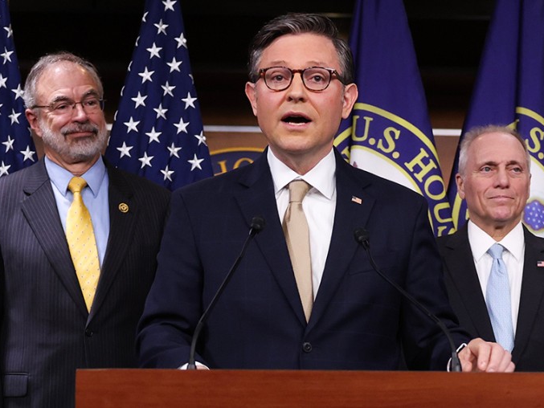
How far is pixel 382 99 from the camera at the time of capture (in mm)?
8158

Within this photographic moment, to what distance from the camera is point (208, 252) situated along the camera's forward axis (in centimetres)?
439

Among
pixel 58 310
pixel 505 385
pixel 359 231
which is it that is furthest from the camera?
pixel 58 310

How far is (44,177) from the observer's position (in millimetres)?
6606

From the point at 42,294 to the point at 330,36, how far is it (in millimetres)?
1816

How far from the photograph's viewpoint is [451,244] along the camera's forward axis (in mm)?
6792

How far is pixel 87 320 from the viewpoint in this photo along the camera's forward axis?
6.15m

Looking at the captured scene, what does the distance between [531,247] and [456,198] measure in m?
1.35

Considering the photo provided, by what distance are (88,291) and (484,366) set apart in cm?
282

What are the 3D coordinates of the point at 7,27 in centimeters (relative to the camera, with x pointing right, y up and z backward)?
(-111, 74, -797)

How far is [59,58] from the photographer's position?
22.9ft

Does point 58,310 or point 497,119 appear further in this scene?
point 497,119

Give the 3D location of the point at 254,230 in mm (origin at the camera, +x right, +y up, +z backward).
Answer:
(-38, -57, -4016)

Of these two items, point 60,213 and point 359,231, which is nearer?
point 359,231

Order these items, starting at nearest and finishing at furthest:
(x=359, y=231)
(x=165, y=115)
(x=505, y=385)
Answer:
(x=505, y=385) → (x=359, y=231) → (x=165, y=115)

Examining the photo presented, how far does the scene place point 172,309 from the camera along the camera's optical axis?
4249mm

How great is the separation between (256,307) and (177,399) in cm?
118

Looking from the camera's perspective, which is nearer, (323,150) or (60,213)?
(323,150)

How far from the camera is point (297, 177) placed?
463 centimetres

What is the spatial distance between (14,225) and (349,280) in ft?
7.45

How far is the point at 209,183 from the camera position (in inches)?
186

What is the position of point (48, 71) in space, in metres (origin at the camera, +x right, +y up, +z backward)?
(-0.82, 0.49, -6.91)

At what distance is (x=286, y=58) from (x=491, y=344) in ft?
3.80
